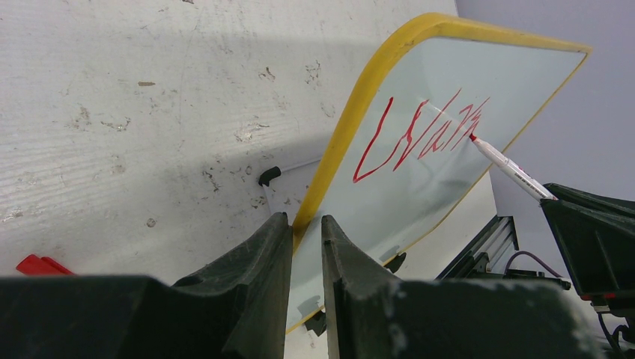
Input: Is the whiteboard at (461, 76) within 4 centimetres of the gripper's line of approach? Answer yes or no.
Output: No.
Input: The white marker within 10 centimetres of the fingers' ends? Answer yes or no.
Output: No.
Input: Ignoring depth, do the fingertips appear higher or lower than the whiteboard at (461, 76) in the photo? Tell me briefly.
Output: The fingertips are lower in the photo.
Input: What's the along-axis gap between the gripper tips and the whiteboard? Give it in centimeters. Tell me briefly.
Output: The whiteboard: 5.0 centimetres.
